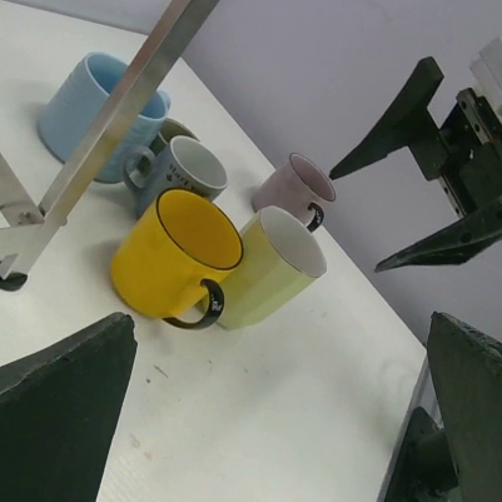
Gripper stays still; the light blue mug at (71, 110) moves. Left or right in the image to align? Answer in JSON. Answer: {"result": "right"}
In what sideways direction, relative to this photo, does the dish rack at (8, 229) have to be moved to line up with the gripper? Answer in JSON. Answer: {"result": "right"}
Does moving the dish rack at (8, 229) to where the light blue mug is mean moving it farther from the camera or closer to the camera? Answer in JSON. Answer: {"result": "farther"}
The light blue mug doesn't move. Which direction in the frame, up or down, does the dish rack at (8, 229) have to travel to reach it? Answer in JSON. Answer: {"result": "up"}
